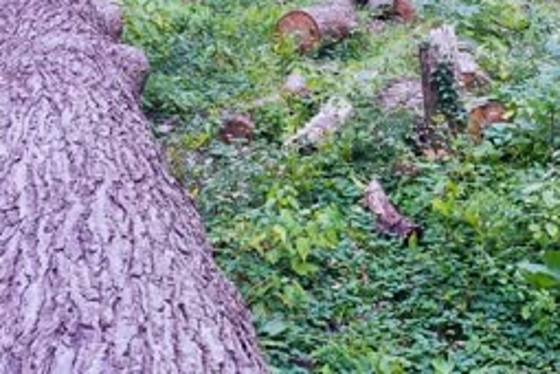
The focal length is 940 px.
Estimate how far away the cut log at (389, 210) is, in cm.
479.7
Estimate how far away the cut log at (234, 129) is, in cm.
591.0
